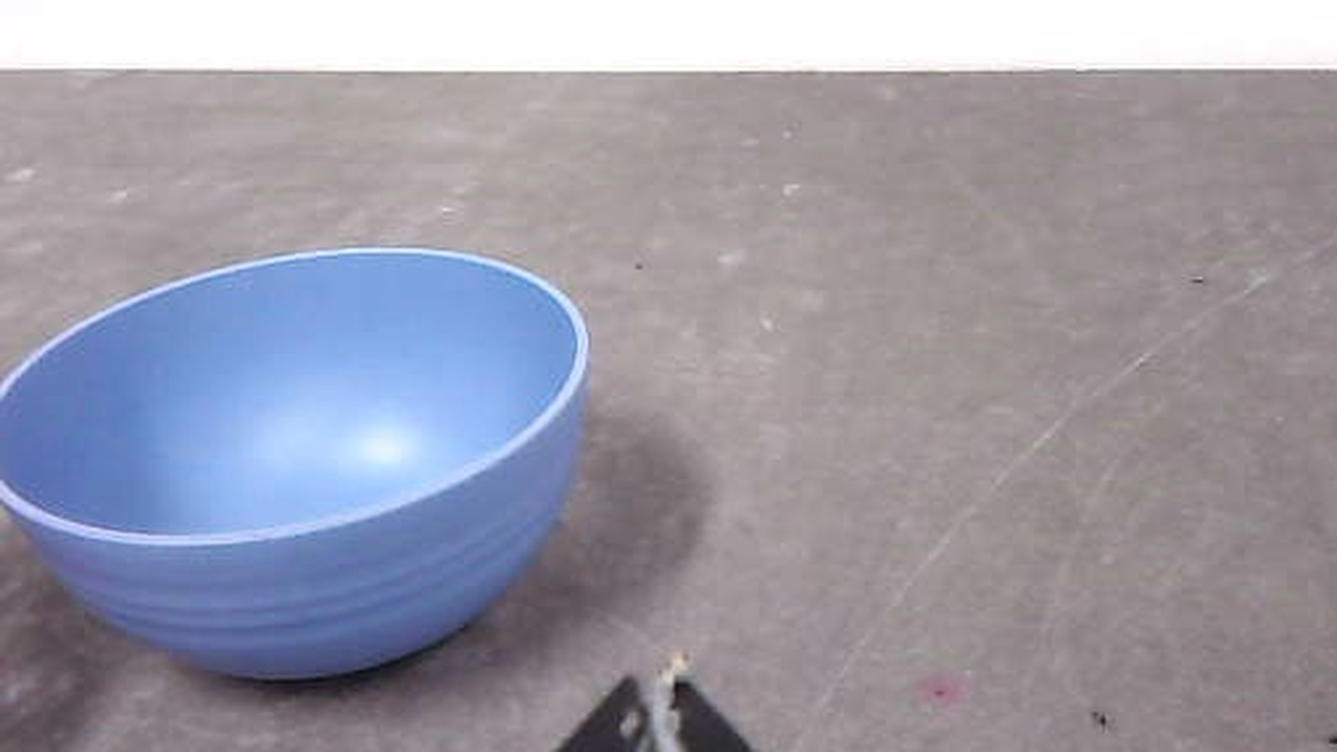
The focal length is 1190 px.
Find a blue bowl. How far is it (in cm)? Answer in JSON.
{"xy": [294, 452], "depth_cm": 36.5}
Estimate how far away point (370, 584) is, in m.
0.256
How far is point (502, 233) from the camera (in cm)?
55.5
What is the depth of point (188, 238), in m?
0.568
